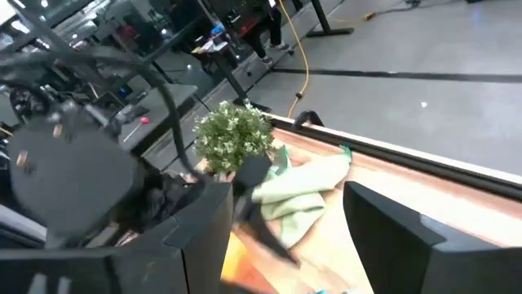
In the end effector frame, what up/down move lines me up with the cloth near (287, 195)?
Down by 22.5 cm.

What advance is still needed to bring the fingertips level with the cloth near (287, 195)?
37.5 cm.

